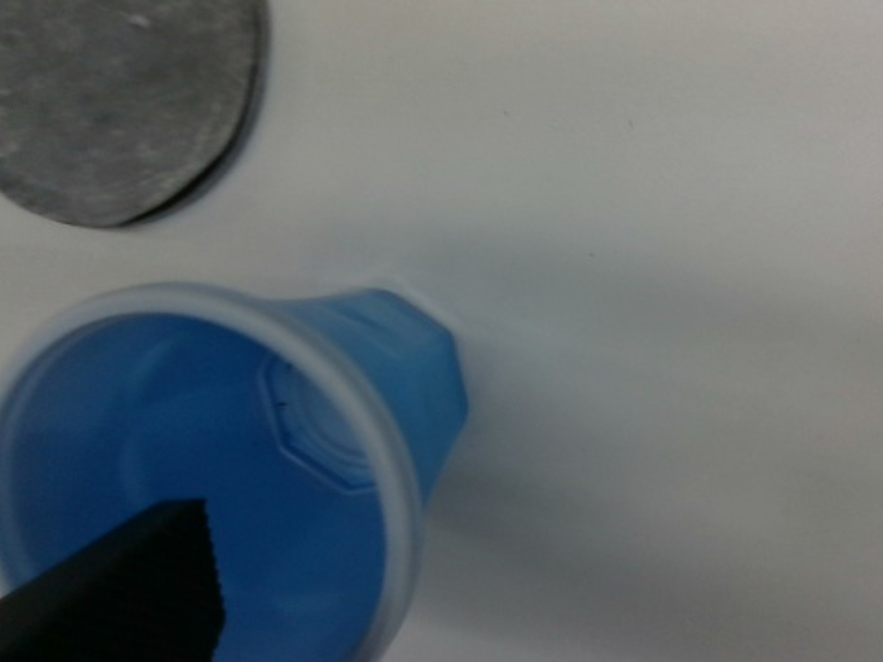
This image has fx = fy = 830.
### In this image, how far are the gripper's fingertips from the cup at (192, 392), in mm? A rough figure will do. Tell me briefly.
I estimate 98 mm.

